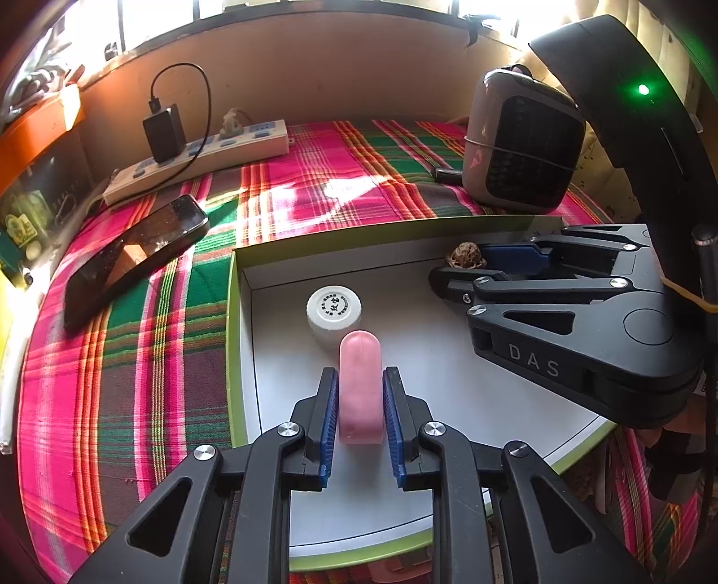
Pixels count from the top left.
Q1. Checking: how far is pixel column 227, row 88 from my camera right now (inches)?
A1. About 11.5 in.

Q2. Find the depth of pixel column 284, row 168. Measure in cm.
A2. About 25.2 cm.

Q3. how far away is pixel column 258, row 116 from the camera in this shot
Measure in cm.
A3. About 34.2 cm.

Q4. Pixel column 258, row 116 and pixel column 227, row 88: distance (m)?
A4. About 0.075 m.

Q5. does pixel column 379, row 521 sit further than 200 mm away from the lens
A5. No.

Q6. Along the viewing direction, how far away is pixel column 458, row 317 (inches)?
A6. About 6.1 in.

